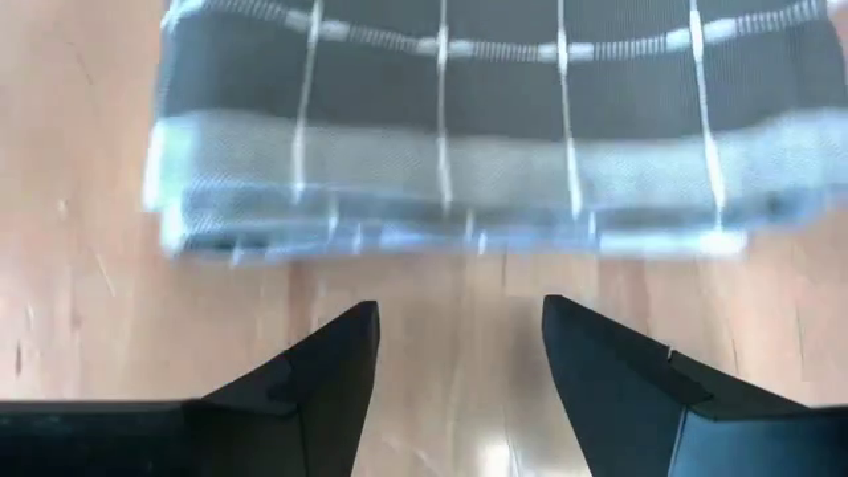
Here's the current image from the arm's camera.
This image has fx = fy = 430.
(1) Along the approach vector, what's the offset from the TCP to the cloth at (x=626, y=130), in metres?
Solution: 0.033 metres
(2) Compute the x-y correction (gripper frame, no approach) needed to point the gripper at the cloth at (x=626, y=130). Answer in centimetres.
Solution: 4.8 centimetres right, 4.3 centimetres up
